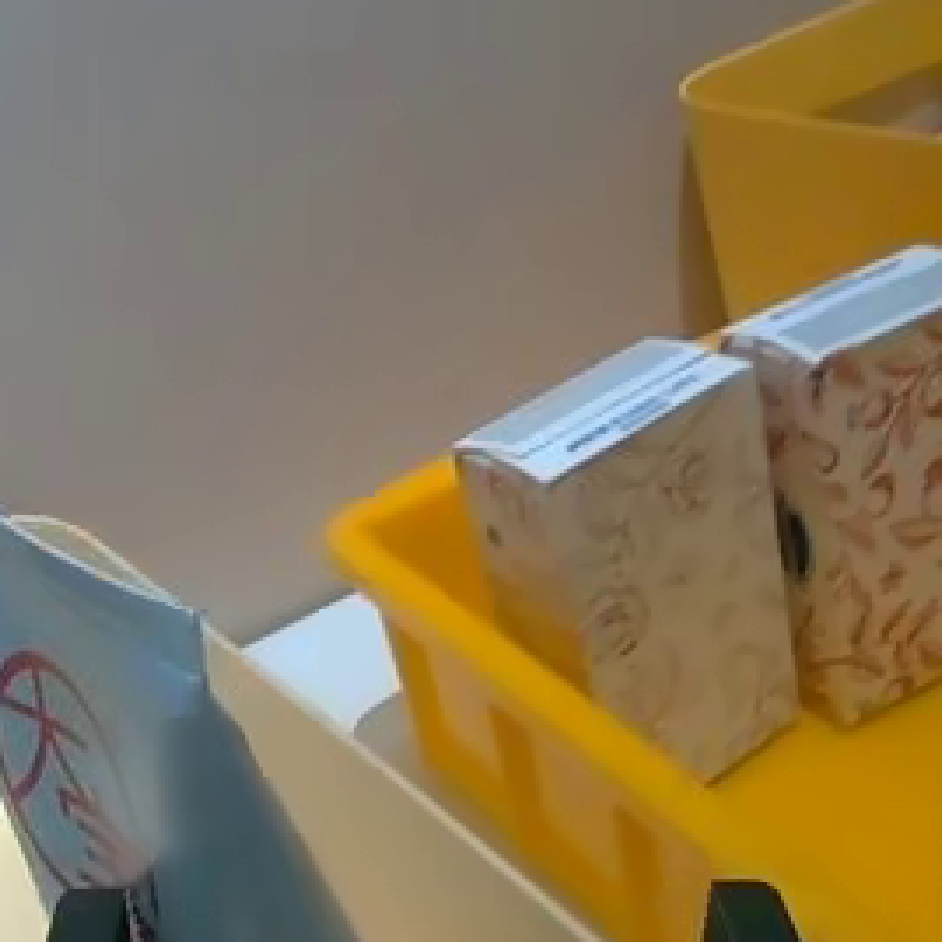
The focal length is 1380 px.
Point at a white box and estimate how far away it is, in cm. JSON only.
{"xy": [621, 492], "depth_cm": 29.2}
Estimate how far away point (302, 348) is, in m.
0.426
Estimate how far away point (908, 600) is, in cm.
33.4
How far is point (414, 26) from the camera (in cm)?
39.8
